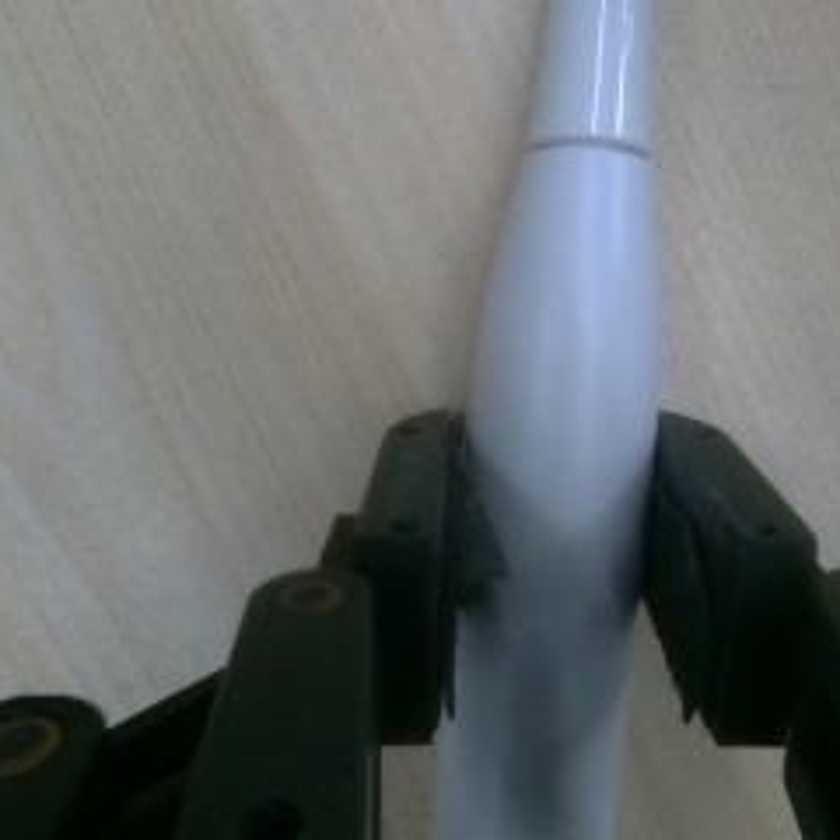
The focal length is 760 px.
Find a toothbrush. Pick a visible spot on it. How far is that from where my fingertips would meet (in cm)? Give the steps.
Where the fingertips would meet: pixel (537, 478), depth ≈ 11.2 cm
Toothbrush: pixel (565, 397), depth ≈ 8.4 cm
Ahead = object depth − fingertip depth = 8.4 − 11.2 = -2.8 cm
Right of the fingertips ≈ 0.1 cm
Down from the fingertips ≈ -1.1 cm
Distance = √(ahead² + right² + down²) = √((-2.8)² + 0.1² + (-1.1)²) = 3.0 cm
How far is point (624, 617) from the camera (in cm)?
9.0
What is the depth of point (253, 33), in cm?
10.3
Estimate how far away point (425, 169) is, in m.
0.106
